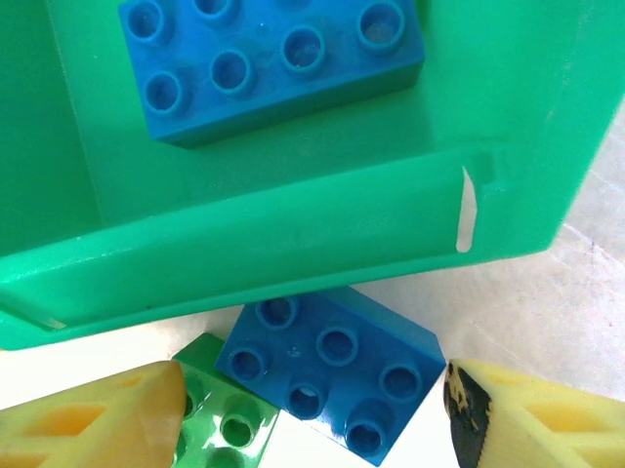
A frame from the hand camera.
**Is the blue lego seen at (225, 67) to the right of the parallel jaws?**
no

**Which lateral direction should the green bin seen at (129, 229) be displaced in so that it is horizontally centred in the frame, the camera remaining stationary?**
right

**Which direction, right or left, gets the green brick seen at (229, 423) over to the green bin seen at (129, 229)?**
left

**Using the green bin seen at (129, 229) as the anchor, which vertical direction in the image is the green brick seen at (229, 423)? Answer up or down.**
down

**In the image, is the blue lego seen at (225, 67) down or up with respect to the green brick seen at (229, 423)?**
up

